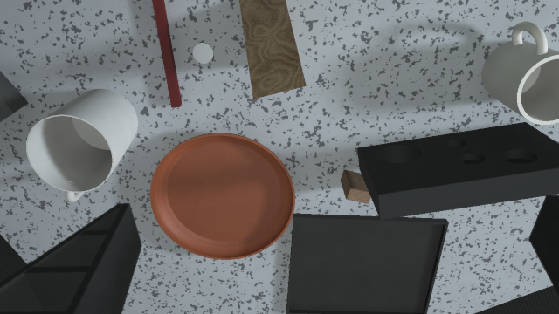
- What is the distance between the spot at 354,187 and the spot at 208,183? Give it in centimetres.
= 19.0
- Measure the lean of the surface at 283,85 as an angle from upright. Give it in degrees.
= 30
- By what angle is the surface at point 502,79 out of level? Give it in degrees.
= 90
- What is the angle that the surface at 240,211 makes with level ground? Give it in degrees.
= 0
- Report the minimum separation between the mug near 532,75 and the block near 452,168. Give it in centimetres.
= 3.2
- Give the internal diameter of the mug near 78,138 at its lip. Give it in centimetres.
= 8.5
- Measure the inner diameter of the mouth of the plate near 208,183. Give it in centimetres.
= 18.2
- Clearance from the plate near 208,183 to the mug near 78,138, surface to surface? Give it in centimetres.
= 4.2
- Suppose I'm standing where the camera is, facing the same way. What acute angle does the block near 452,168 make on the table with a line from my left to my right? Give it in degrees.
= 9
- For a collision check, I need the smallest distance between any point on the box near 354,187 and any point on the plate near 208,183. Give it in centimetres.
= 6.2
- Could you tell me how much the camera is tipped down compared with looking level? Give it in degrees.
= 66
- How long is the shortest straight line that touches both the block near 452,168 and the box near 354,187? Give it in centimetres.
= 0.5
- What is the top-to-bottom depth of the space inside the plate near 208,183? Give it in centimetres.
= 1.8
